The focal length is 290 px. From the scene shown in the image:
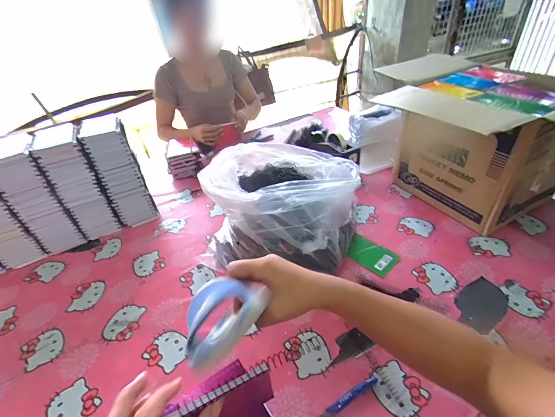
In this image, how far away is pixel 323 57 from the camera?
83.47 inches

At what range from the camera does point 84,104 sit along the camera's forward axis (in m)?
1.605

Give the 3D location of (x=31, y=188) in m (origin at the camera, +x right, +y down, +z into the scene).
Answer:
(-0.587, -0.048, 0.700)

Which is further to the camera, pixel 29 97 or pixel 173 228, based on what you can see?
pixel 29 97

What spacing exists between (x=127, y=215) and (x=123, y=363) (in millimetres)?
425

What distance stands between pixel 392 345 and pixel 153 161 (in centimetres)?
179.9

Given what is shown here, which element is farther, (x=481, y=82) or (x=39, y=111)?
(x=39, y=111)

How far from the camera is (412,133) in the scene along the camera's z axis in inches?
31.10

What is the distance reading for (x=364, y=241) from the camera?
73.6cm

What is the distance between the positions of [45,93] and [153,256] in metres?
1.285

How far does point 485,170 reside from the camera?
0.646 m

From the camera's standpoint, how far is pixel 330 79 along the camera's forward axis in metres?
2.181

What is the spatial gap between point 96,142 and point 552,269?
42.22 inches

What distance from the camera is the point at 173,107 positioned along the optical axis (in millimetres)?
1344

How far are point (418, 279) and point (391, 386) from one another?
239 millimetres

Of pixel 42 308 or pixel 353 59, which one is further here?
pixel 353 59

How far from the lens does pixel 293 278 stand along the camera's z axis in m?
0.322

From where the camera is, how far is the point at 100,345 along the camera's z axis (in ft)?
1.901

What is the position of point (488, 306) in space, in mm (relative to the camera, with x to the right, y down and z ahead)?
(403, 187, 560)

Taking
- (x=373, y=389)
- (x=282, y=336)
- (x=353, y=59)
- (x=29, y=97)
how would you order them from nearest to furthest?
(x=373, y=389)
(x=282, y=336)
(x=29, y=97)
(x=353, y=59)

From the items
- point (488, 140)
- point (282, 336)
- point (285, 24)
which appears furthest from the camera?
point (285, 24)

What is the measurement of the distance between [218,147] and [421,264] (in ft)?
2.890

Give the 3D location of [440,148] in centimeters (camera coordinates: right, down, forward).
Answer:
(40.9, -15.0, 73.7)
